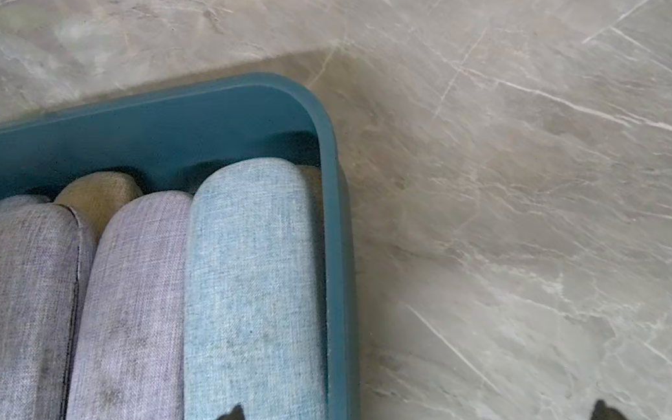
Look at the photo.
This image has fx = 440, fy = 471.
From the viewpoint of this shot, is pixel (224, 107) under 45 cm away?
Yes.
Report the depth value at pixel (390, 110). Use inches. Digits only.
11.4
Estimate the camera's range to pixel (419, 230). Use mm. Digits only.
260
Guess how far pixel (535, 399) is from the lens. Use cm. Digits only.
21.3
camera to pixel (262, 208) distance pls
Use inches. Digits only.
8.3
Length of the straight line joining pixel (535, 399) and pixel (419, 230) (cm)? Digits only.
10.5
